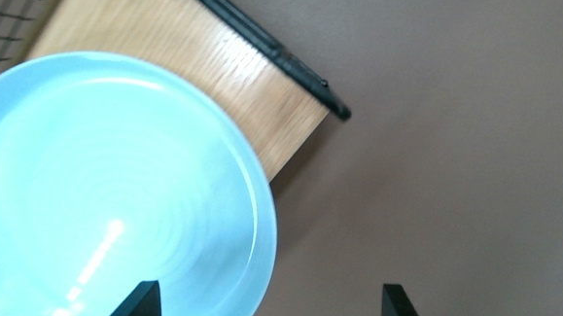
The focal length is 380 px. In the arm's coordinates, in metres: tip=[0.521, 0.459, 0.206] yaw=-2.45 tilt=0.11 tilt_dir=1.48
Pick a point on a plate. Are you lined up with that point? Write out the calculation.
Plate: pixel (125, 182)
Where the gripper would land: (303, 173)
Offset right in the picture ≈ -0.091 m
Offset up in the picture ≈ 0.035 m, ignoring height (the point only appears below the landing spot because of the viewpoint)
Picture right, in the arm's axes = (cos(yaw), sin(yaw)) = (cos(-2.45), sin(-2.45)) = (-0.770, -0.638)
Picture up, in the arm's axes = (-sin(yaw), cos(yaw)) = (0.638, -0.770)
Move = offset right × picture right + offset up × picture up = -0.091 × (-0.770, -0.638) + 0.035 × (0.638, -0.770) = (0.092, 0.031) m
Goal = tip + move = (0.521, 0.459) + (0.092, 0.031) = (0.613, 0.490) m
Length of the move = √(0.092² + 0.031²) = 0.097 m
Lined up (within 0.02 m)? 0.097 ≥ 0.02, so no
